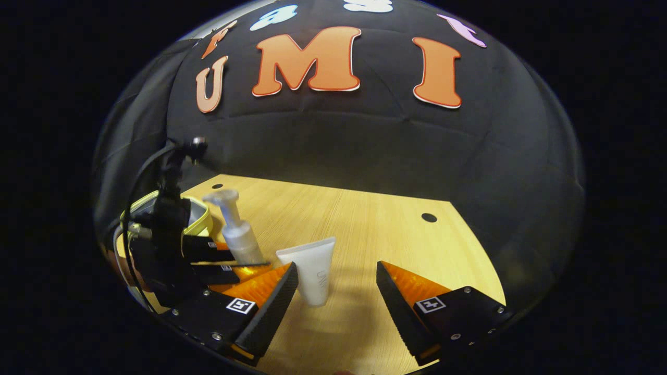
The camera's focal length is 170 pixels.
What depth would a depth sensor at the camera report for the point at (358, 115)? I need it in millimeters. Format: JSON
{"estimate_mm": 222}
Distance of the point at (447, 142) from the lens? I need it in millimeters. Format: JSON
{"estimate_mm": 210}
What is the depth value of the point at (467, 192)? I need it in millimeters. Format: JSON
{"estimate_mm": 250}
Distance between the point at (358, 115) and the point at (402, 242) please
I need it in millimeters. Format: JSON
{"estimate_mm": 217}
